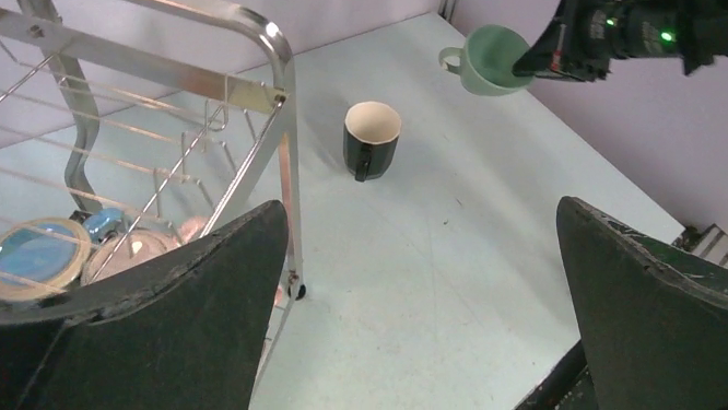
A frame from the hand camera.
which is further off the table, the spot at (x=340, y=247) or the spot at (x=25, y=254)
The spot at (x=25, y=254)
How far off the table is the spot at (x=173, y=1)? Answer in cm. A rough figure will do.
42 centimetres
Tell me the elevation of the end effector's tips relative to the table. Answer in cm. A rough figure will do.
49 centimetres
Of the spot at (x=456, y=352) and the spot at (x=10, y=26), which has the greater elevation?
The spot at (x=10, y=26)
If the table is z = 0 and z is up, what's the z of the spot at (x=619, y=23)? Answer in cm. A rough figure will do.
40 centimetres
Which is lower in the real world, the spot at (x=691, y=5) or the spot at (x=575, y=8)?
The spot at (x=575, y=8)
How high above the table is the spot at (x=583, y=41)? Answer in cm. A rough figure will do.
36 centimetres
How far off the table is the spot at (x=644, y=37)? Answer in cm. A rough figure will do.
41 centimetres
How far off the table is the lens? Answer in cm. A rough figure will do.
62 centimetres
